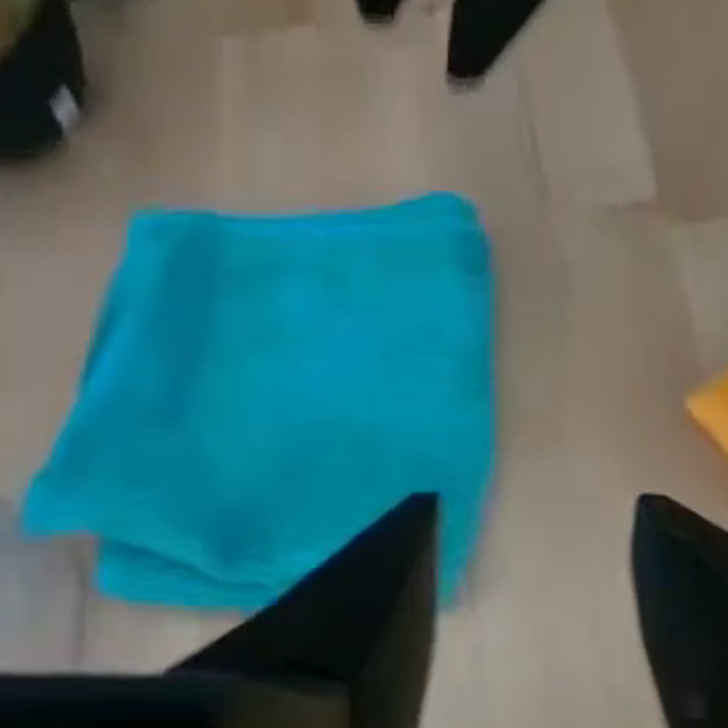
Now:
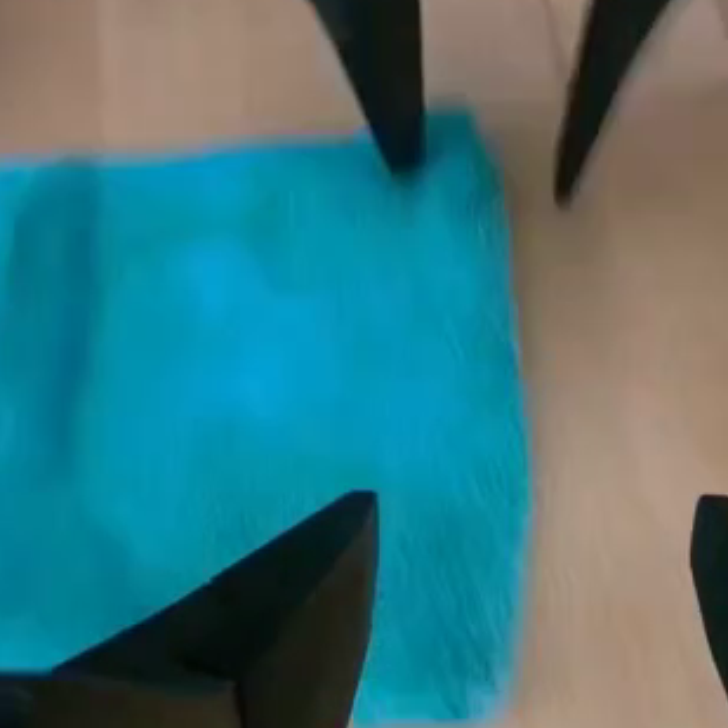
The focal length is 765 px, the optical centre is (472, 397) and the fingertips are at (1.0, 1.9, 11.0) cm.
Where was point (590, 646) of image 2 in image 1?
[525, 562]
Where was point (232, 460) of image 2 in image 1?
[296, 426]
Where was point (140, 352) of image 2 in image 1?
[241, 348]
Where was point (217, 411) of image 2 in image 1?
[290, 392]
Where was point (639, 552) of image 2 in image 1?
[564, 503]
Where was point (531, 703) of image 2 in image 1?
[480, 600]
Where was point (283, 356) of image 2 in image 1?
[337, 359]
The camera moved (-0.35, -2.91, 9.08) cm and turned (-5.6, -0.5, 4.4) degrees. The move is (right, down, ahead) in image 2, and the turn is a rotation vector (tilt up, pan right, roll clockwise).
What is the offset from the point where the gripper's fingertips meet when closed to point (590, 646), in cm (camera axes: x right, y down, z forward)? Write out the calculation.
In image 1: (525, 562)
Lens distortion: small
Without the rotation = (525, 562) rotated by (5.6, 0.5, -4.4) degrees = (540, 481)
Shift in y = 481 − 646 = -165 px
Pixels from centre = 481 − 397 = 84 px
Depth = (focal length × move down − pixels from centre × move ahead) ÷ shift = (765 × (-2.91) − 84 × 9.08) ÷ (-165) = (-2226.15 − 762.72) ÷ (-165) = -2988.87 ÷ (-165) = 18.1 cm
Right of the camera = (x − centre x) × depth ÷ focal length = (590 − 472) × 18.1 ÷ 765 = 2.8 cm
Down from the camera = (y − centre y) × depth ÷ focal length = (646 − 397) × 18.1 ÷ 765 = 5.9 cm
From the fingertips = (right, down, depth) − fingertips = (2.8, 5.9, 18.1) − (1.0, 1.9, 11.0) = (1.8, 4.0, 7.1) cm
Between the fingers? no
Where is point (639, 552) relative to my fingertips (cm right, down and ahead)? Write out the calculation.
In image 1: (564, 503)
Lens distortion: small
Without the rotation = (564, 503) rotated by (5.6, 0.5, -4.4) degrees = (575, 420)
Shift in y = 420 − 552 = -132 px
Pixels from centre = 420 − 397 = 23 px
Depth = (focal length × move down − pixels from centre × move ahead) ÷ shift = (765 × (-2.91) − 23 × 9.08) ÷ (-132) = (-2226.15 − 208.84) ÷ (-132) = -2434.99 ÷ (-132) = 18.4 cm
Right of the camera = (x − centre x) × depth ÷ focal length = (639 − 472) × 18.4 ÷ 765 = 4.0 cm
Down from the camera = (y − centre y) × depth ÷ focal length = (552 − 397) × 18.4 ÷ 765 = 3.7 cm
From the fingertips = (right, down, depth) − fingertips = (4.0, 3.7, 18.4) − (1.0, 1.9, 11.0) = (3.0, 1.8, 7.4) cm
Between the fingers? no
